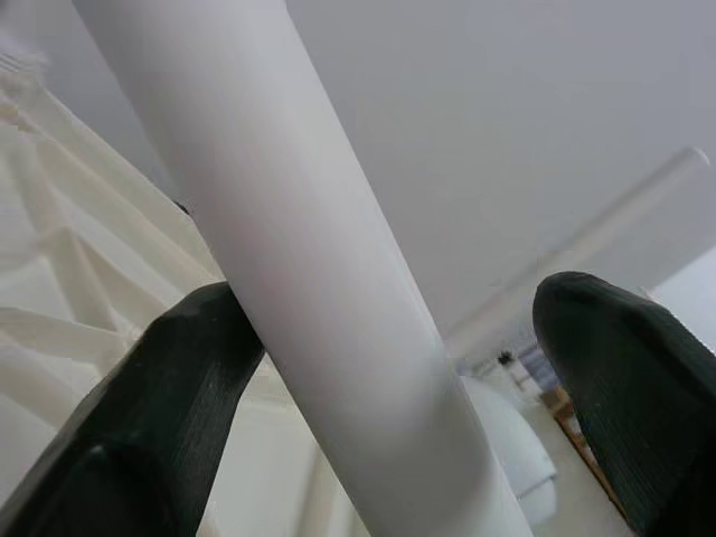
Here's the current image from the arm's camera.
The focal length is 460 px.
Question: Judging from the image, how far is the surface at x=365, y=243 from the leg at x=323, y=280? A rough figure will do.
Answer: about 0.01 meters

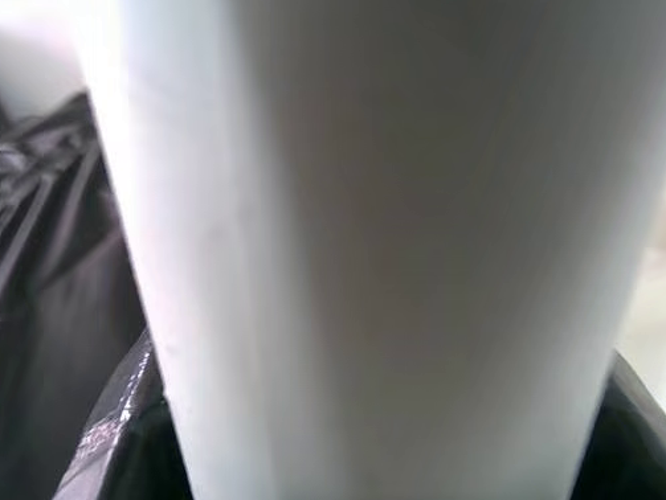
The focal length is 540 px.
Question: Judging from the image, how far is the surface at x=329, y=54 from the surface at x=641, y=449? A rough figure will do.
Answer: about 0.06 meters

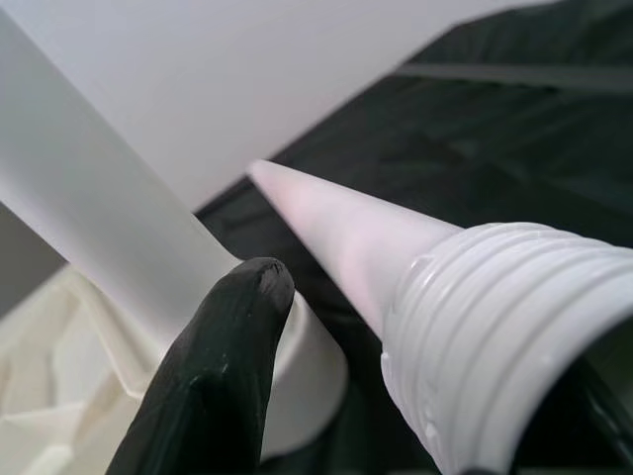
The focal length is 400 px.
Question: Judging from the image, how far is the surface at x=238, y=360 from the surface at x=134, y=427? A rough figure will do.
Answer: about 0.02 meters

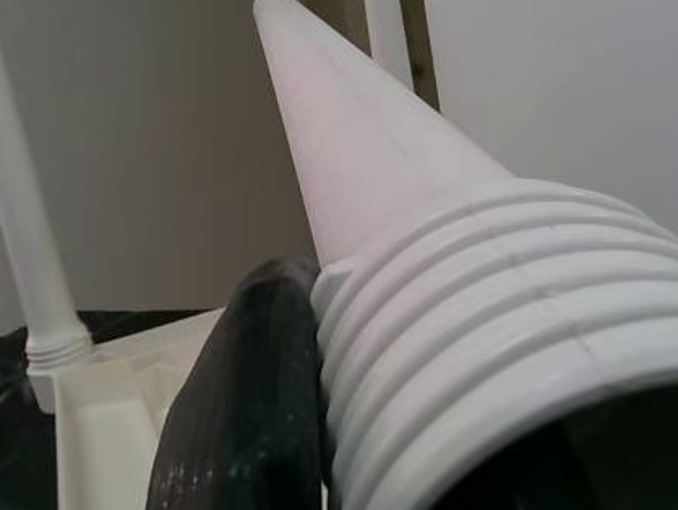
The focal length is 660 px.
Question: Judging from the image, how far is the surface at x=60, y=501 from the white tapered table leg at x=489, y=276? A rough figure will do.
Answer: about 0.30 meters

